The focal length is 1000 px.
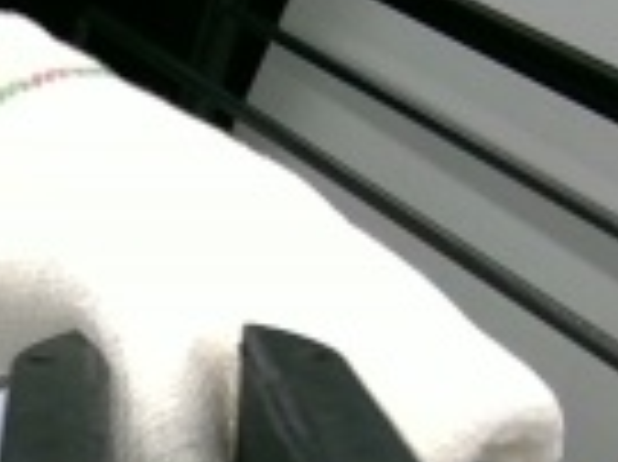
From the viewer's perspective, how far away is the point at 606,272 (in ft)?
4.658

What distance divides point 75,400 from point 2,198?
0.214 ft

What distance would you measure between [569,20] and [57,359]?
1.361m

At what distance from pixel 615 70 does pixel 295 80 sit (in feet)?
2.393

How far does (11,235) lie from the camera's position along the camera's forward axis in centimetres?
13.6

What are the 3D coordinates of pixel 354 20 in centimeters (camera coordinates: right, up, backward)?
(5.9, 32.0, -163.2)

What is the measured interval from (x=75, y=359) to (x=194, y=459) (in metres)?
0.016

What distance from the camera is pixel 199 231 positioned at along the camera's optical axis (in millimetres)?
134

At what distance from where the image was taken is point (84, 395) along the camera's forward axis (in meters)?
0.090

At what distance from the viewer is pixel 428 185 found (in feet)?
5.197

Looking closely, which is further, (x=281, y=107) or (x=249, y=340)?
(x=281, y=107)

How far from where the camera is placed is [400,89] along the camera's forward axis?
5.234ft

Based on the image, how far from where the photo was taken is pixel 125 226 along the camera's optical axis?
137 millimetres

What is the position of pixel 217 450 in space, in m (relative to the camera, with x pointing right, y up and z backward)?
(-0.009, -0.022, -0.098)

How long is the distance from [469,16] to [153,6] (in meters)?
0.639

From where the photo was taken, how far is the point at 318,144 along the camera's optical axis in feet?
5.596

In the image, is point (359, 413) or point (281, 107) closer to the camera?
point (359, 413)

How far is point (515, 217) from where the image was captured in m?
1.498

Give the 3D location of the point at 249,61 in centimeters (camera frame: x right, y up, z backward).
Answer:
(-10.2, 26.6, -163.7)

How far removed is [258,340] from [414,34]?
4.933ft
